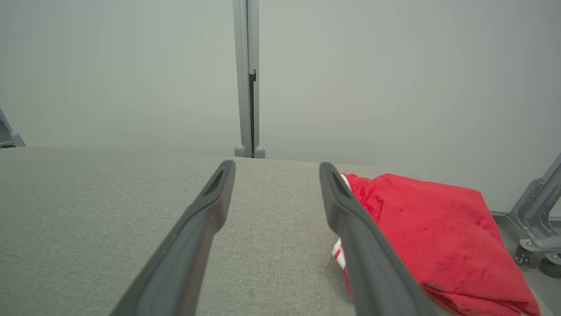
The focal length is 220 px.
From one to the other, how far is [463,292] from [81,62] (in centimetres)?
104.5

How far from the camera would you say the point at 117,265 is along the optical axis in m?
0.236

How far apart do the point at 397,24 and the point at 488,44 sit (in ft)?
0.829

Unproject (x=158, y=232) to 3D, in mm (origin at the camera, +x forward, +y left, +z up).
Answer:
(277, 156, -99)

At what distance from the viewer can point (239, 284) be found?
225mm

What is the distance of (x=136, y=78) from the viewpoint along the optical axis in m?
0.683

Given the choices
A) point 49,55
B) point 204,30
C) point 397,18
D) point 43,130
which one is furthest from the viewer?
point 43,130

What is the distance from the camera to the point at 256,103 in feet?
2.262

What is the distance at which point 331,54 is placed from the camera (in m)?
0.599

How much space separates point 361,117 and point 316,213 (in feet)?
1.514

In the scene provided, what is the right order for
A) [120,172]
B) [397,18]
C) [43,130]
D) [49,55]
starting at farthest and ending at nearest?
[43,130] > [49,55] > [397,18] > [120,172]

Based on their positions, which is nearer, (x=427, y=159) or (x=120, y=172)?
(x=120, y=172)

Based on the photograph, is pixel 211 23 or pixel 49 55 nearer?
pixel 211 23

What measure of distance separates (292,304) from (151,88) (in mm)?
744

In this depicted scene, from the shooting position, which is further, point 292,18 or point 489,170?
point 489,170

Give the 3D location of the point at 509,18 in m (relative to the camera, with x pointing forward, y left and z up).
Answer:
(0.506, -0.595, 0.353)

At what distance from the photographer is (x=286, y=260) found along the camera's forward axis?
25.0cm

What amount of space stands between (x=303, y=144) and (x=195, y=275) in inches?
27.43

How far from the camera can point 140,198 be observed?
1.094 feet

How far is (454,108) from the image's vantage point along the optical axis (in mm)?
629

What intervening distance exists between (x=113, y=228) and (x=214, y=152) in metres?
0.527

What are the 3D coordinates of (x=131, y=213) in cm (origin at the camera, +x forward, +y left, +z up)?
(30.2, 20.9, -8.3)

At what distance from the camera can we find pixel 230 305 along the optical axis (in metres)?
0.208
